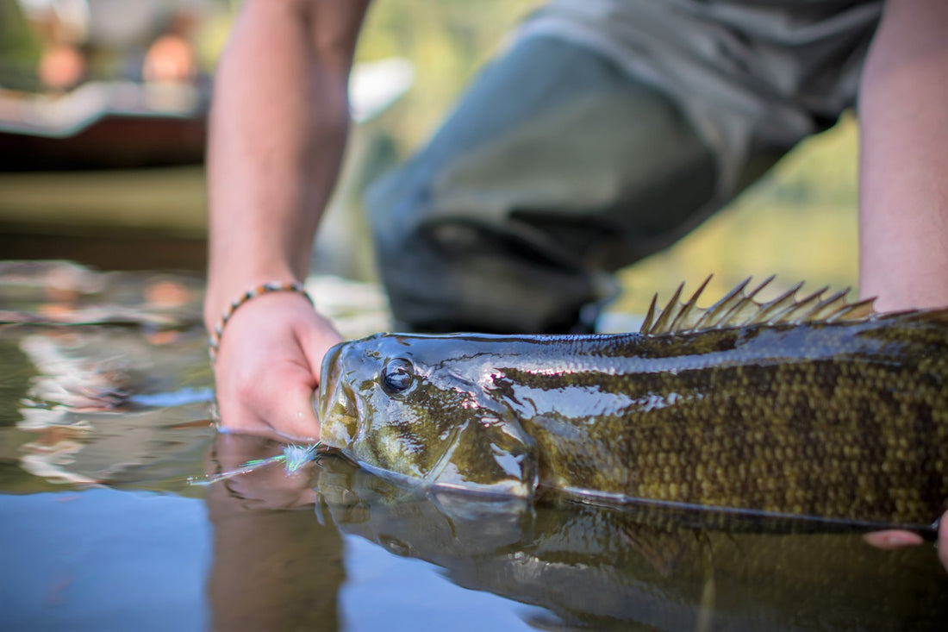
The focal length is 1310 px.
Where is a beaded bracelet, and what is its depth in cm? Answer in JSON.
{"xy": [245, 299], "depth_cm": 74.4}
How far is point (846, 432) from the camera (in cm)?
62.6
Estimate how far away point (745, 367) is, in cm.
63.8
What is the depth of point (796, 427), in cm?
62.8
